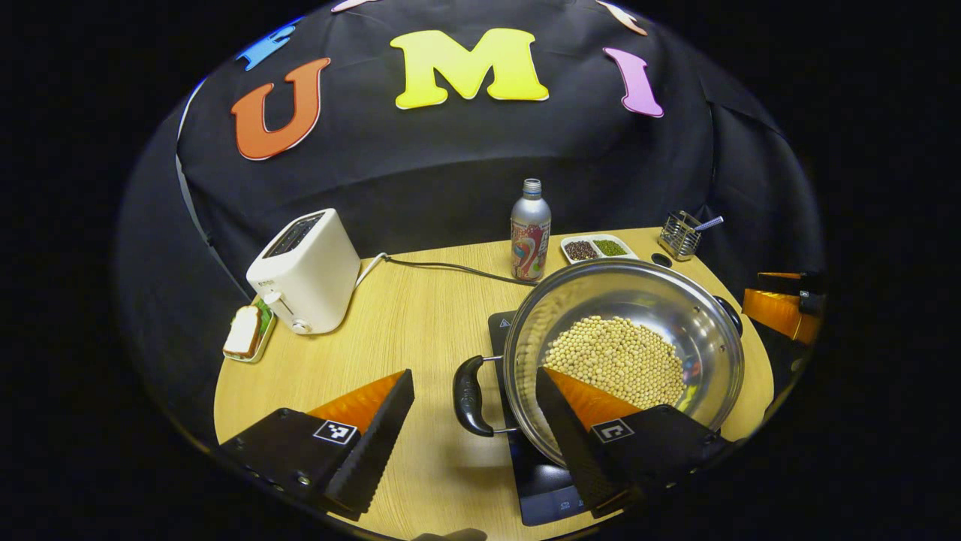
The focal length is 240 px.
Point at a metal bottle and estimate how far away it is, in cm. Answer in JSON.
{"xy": [531, 211], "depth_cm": 32.6}
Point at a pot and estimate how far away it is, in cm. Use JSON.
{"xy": [605, 288], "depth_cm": 24.2}
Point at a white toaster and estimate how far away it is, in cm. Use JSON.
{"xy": [302, 273], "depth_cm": 27.4}
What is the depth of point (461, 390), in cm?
15.1
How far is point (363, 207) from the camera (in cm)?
48.5
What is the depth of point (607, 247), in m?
0.441
